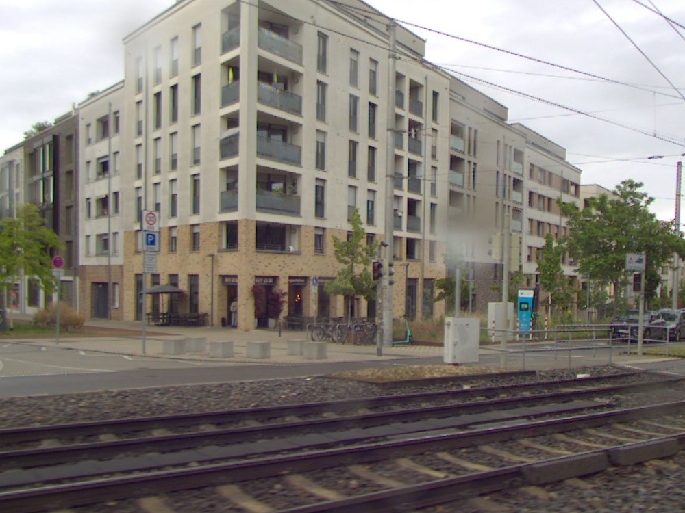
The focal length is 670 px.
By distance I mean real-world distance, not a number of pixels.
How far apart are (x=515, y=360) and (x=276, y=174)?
26.9 metres

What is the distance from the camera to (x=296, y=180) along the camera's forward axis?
40706 millimetres

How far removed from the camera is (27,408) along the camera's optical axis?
892 centimetres

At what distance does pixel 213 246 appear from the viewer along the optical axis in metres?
38.8

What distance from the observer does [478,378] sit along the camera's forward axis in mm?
13262

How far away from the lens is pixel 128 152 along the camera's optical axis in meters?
48.1

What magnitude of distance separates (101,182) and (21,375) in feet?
137

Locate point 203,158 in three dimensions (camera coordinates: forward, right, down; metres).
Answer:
(39.87, -8.18, -5.52)

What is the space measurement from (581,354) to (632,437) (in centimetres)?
1163

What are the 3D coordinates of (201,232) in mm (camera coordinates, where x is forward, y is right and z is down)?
(39932, -8338, -1328)

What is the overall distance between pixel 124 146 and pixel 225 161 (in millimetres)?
14019

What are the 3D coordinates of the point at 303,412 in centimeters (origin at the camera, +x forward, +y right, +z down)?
(961, -56, 216)

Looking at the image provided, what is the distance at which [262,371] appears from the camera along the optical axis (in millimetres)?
14055

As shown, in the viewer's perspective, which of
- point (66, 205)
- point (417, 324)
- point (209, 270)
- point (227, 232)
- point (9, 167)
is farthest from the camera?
point (9, 167)

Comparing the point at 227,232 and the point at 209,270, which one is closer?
the point at 209,270

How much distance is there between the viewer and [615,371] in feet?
49.8

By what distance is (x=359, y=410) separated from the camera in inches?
343

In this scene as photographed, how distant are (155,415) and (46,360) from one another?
348 inches

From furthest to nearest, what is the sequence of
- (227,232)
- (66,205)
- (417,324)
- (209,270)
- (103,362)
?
(66,205) → (227,232) → (209,270) → (417,324) → (103,362)

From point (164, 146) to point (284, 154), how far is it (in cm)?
846

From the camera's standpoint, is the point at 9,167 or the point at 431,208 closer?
the point at 431,208

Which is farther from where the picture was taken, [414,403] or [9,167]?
[9,167]

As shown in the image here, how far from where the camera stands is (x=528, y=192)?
246 feet
